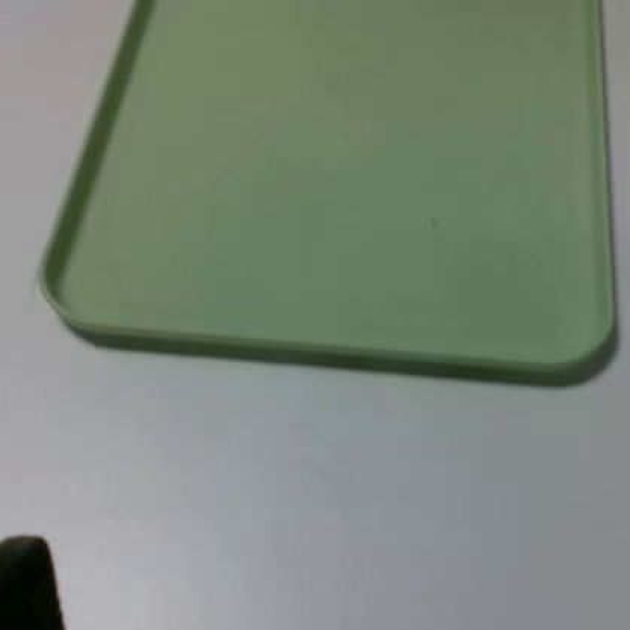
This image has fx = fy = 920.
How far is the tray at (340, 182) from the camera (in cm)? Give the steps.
Real span ≈ 27.3 cm
Edges: (68, 191), (606, 191)
Apparent span = 606 - 68 = 538 px
Depth = focal length × real span / apparent span = 920 × 27.3 / 538 = 46.7 cm
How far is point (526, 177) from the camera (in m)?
0.484
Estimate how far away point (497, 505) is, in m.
0.388
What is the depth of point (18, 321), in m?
0.433
